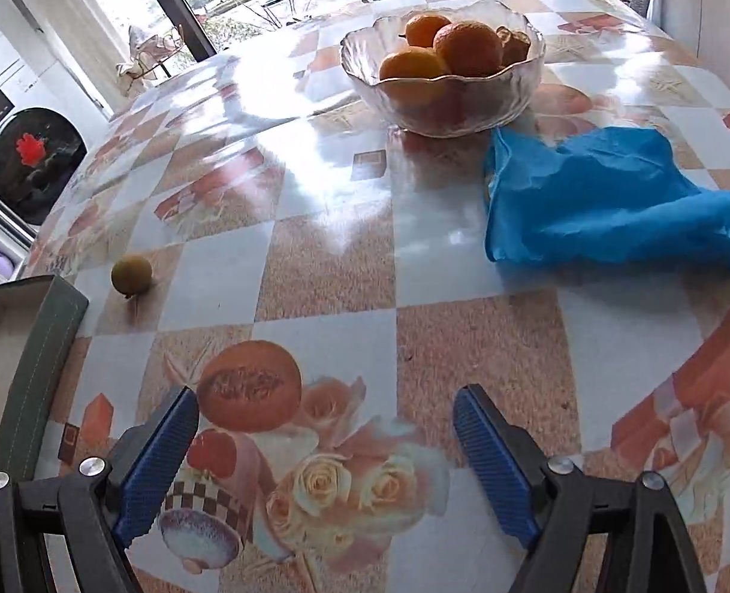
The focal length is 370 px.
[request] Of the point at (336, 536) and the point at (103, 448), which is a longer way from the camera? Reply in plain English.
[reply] Of the point at (336, 536) and the point at (103, 448), the one with the larger depth is the point at (103, 448).
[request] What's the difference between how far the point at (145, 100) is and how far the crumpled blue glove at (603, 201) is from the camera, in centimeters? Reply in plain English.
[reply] Measured from the camera, the point at (145, 100) sits behind the crumpled blue glove at (603, 201) by 30.9 cm.
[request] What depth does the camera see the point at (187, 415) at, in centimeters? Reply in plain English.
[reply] From where the picture was taken, the point at (187, 415) is about 10.1 cm away.
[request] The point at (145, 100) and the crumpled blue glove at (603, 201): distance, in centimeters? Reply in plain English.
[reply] Between the point at (145, 100) and the crumpled blue glove at (603, 201), the distance is 60.1 cm.
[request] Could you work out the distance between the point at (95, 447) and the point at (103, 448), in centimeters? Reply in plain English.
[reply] The point at (95, 447) and the point at (103, 448) are 0.9 cm apart.
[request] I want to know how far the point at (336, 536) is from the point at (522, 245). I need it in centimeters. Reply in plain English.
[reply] Between the point at (336, 536) and the point at (522, 245), the distance is 12.8 cm.
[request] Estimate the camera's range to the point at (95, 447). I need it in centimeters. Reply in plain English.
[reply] The depth of the point at (95, 447) is 15.2 cm.
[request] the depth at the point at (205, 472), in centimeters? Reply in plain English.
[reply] The point at (205, 472) lies at roughly 13.3 cm from the camera.
